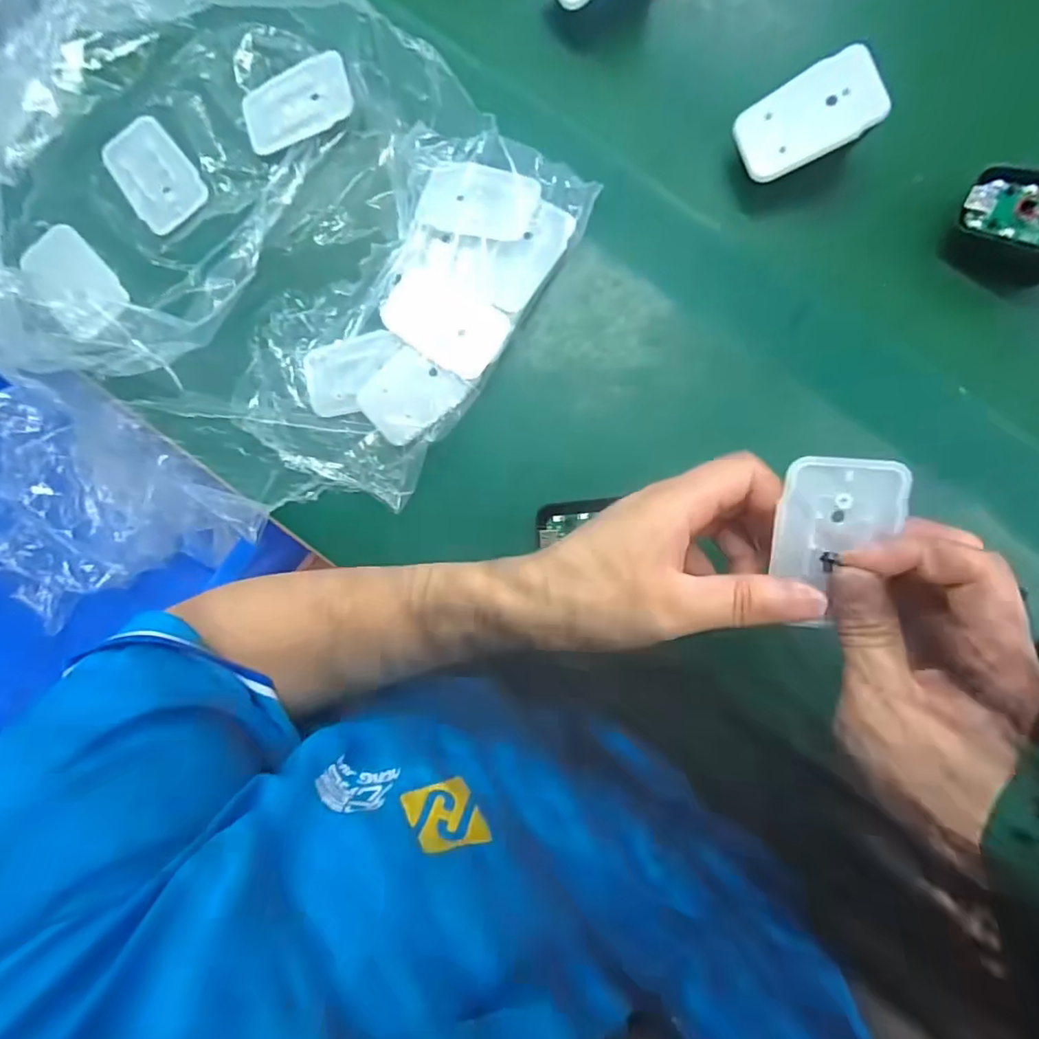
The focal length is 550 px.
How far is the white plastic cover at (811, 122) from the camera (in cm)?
29.5
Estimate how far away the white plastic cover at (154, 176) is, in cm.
34.4
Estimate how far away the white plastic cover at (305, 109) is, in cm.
33.3
